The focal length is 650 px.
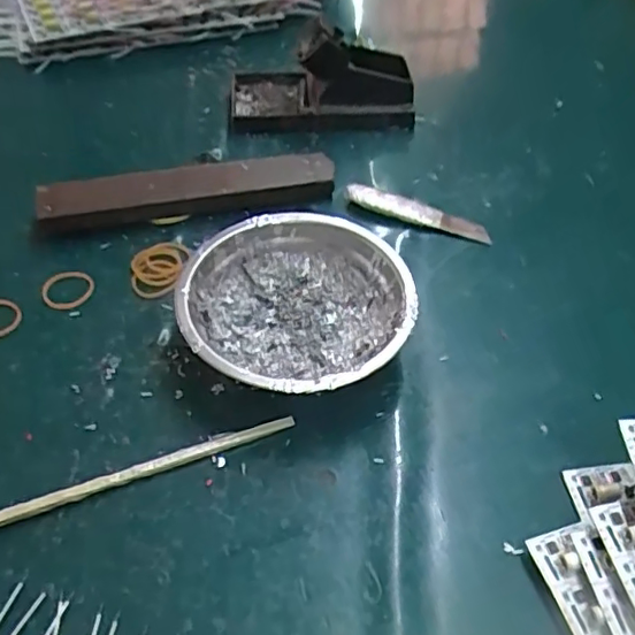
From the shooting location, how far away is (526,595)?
28.6cm

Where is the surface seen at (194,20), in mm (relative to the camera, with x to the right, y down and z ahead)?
(-106, -258, 562)

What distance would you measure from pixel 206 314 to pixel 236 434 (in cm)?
7.3

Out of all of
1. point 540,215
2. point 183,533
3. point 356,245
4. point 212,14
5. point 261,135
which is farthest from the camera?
point 212,14

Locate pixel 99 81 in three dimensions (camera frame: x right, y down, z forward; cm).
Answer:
(-18.1, -19.6, 53.6)

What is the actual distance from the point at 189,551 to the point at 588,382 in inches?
8.98

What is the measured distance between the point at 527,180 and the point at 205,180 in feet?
0.746

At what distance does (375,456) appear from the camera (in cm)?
32.9

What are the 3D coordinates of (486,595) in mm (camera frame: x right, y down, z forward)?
(75, 123, 286)

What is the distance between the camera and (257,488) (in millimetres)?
319

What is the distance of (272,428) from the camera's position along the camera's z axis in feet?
1.111

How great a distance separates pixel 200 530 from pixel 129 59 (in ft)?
1.425

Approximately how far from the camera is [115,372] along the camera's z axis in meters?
0.361

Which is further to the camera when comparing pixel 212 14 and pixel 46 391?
pixel 212 14

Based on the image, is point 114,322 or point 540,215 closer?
point 114,322

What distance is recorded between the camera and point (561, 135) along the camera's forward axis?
49.8 centimetres

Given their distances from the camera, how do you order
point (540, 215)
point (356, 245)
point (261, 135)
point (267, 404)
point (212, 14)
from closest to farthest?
point (267, 404) → point (356, 245) → point (540, 215) → point (261, 135) → point (212, 14)

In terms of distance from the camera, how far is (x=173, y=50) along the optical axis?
574 mm

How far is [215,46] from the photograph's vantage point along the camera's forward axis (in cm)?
57.0

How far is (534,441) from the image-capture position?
335mm

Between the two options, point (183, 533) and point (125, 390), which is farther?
point (125, 390)

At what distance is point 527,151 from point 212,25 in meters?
0.294

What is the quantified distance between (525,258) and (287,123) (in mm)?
212
